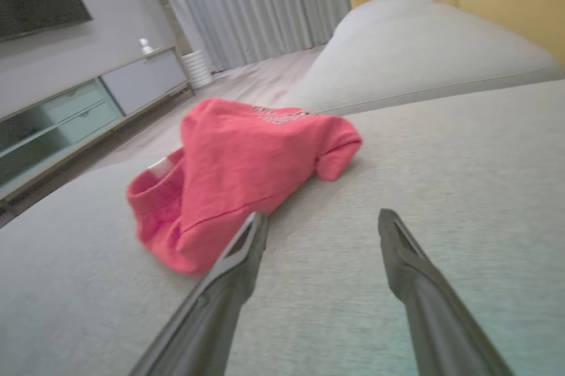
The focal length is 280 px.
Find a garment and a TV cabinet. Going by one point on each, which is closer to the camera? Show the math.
Garment: pixel (235, 175), depth ≈ 19.6 cm
TV cabinet: pixel (61, 114), depth ≈ 169.1 cm
Comparison: 19.6 < 169.1
Closer: garment
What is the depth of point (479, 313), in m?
0.13
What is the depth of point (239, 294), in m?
0.08
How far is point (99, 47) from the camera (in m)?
2.25
